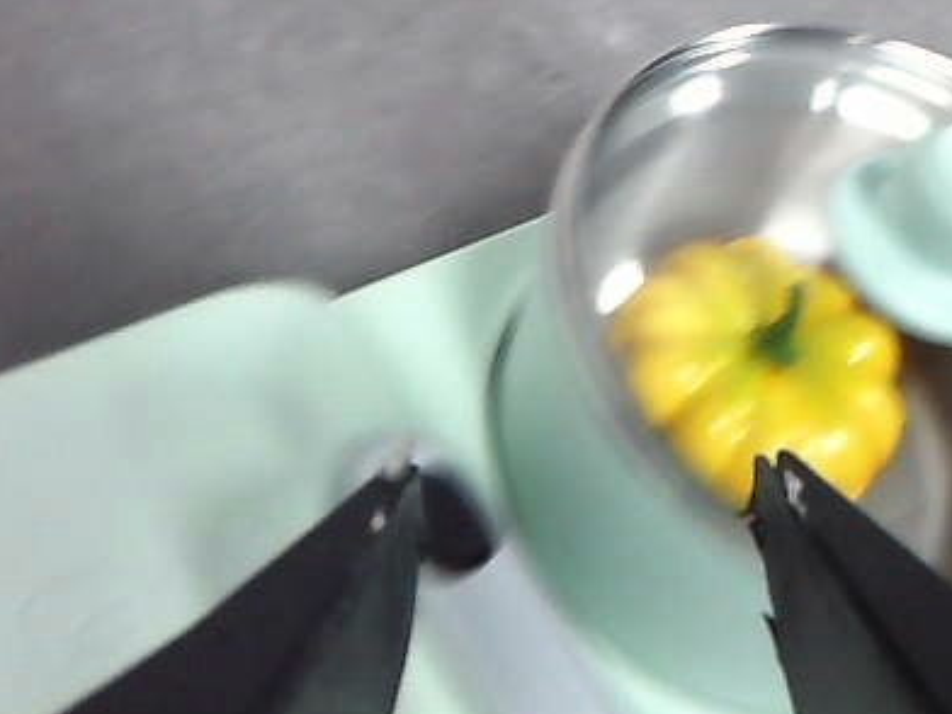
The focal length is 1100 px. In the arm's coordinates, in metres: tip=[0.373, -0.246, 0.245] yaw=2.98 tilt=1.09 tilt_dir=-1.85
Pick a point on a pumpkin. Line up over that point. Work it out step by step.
Pumpkin: at (758, 358)
Going straight down, the gripper lands at: (482, 703)
Error right in the image ≈ 0.062 m
Error up in the image ≈ 0.085 m
Image right, in the arm's axes = (cos(yaw), sin(yaw)) = (cos(2.98), sin(2.98)) = (-0.987, 0.161)
Image up, in the arm's axes = (-sin(yaw), cos(yaw)) = (-0.161, -0.987)
Move = error right × image right + error up × image up = 0.062 × (-0.987, 0.161) + 0.085 × (-0.161, -0.987) = (-0.075, -0.074) m
Goal = tip + move = (0.373, -0.246) + (-0.075, -0.074) = (0.298, -0.320) m
Distance to move = √((-0.075)² + (-0.074)²) = 0.105 m
Lined up before moving (within 0.02 m)? 0.105 ≥ 0.02, so no
